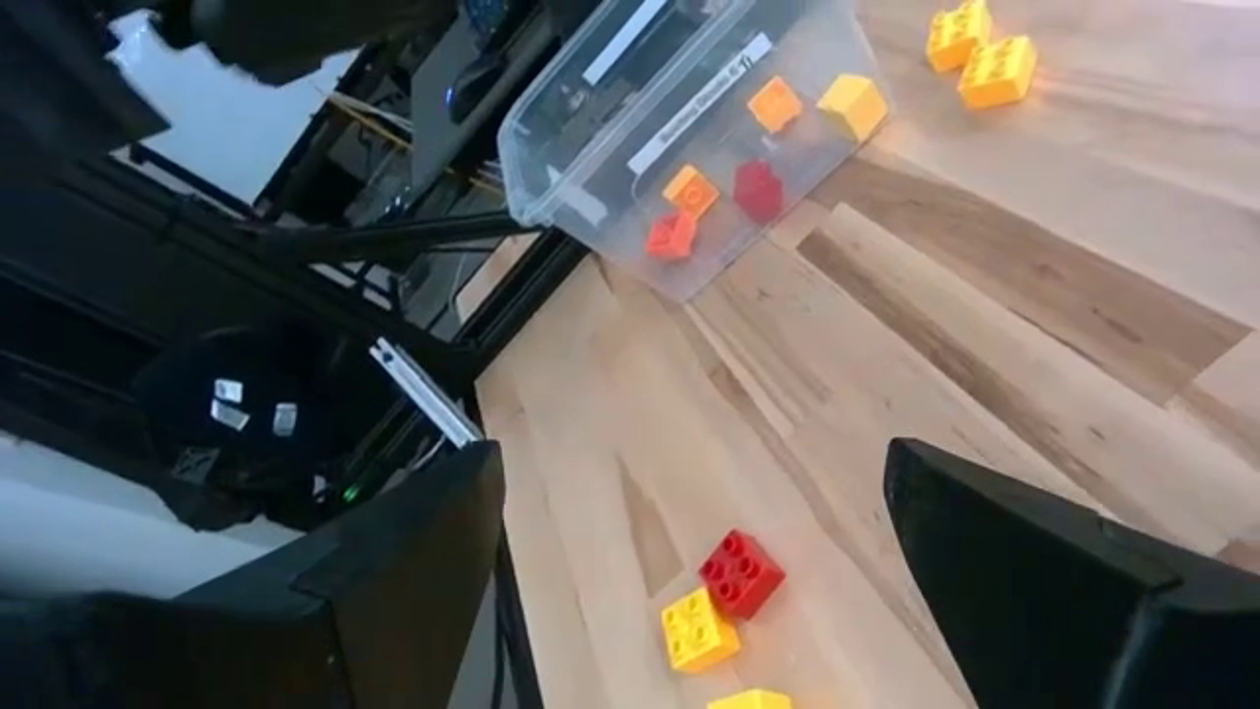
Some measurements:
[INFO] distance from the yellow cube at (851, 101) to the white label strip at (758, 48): 8.3cm
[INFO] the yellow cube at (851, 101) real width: 3.3cm
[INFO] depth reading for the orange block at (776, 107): 40.3cm
